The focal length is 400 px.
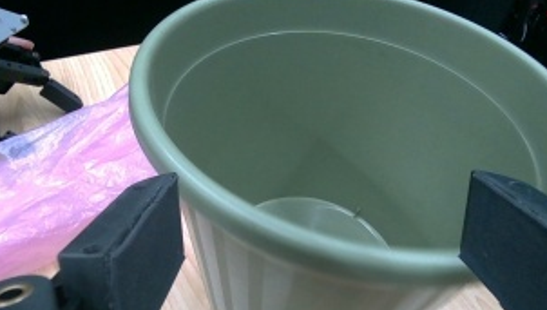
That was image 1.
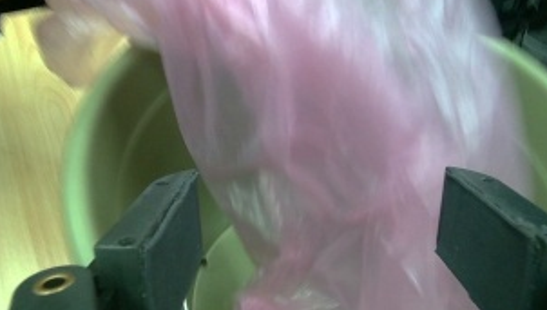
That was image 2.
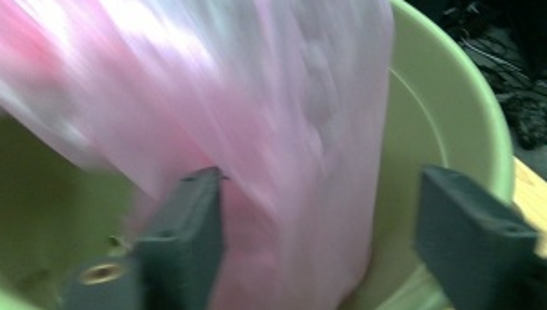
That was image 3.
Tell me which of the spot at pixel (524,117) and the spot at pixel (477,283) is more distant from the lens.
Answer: spot at pixel (524,117)
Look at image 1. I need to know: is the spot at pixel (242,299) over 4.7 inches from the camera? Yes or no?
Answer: yes
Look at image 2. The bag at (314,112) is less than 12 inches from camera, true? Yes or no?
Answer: yes
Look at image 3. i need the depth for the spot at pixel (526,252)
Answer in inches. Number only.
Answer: 2.6
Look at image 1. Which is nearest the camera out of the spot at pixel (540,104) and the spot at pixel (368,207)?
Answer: spot at pixel (540,104)
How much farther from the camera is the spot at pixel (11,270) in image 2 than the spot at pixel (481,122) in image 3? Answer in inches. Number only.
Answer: 5.8
